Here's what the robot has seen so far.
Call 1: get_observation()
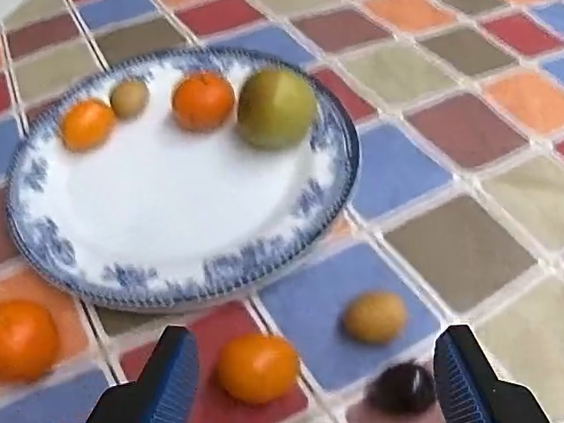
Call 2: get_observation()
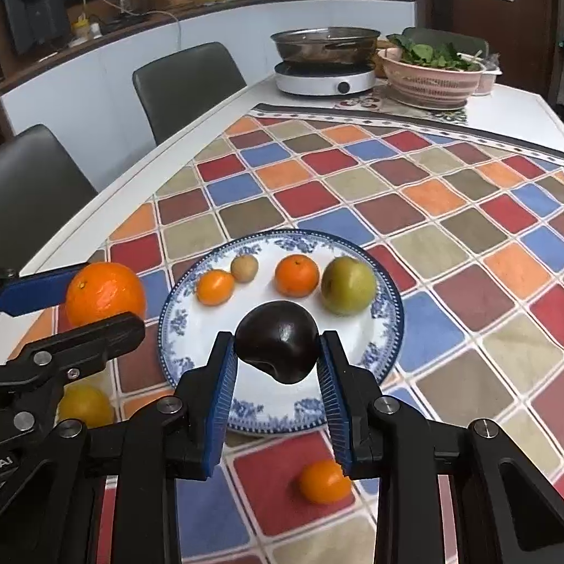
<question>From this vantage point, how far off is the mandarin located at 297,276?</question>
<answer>approximately 0.299 m</answer>
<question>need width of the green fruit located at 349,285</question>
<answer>approximately 0.048 m</answer>
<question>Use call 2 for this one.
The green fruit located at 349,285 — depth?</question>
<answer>approximately 0.268 m</answer>
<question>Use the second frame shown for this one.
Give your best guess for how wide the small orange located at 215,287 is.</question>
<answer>approximately 0.036 m</answer>
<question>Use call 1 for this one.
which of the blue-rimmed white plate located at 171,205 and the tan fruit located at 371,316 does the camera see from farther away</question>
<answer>the blue-rimmed white plate</answer>
